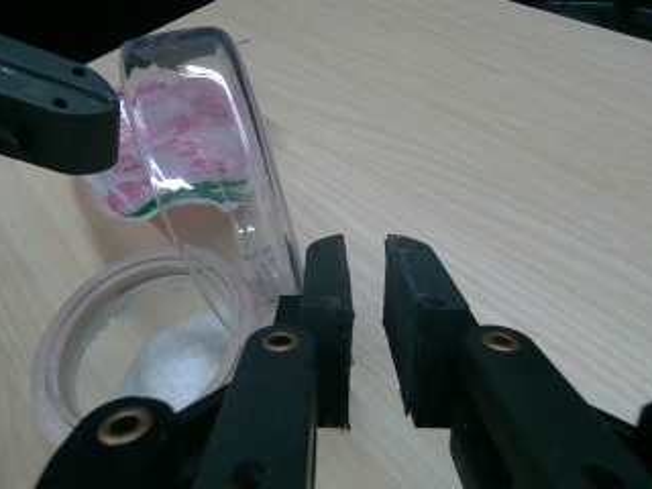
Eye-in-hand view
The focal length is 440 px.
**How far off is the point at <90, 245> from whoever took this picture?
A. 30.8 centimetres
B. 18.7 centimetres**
A. 30.8 centimetres

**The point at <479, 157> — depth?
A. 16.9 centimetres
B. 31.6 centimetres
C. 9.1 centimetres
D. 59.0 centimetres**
B. 31.6 centimetres

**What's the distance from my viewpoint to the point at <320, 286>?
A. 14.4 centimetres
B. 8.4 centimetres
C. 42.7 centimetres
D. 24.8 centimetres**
B. 8.4 centimetres

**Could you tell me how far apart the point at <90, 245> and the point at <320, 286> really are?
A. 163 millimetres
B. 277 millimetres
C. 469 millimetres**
B. 277 millimetres

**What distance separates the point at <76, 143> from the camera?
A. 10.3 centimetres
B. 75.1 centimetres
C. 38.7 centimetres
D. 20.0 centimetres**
A. 10.3 centimetres

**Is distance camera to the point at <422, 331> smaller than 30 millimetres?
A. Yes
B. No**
B. No

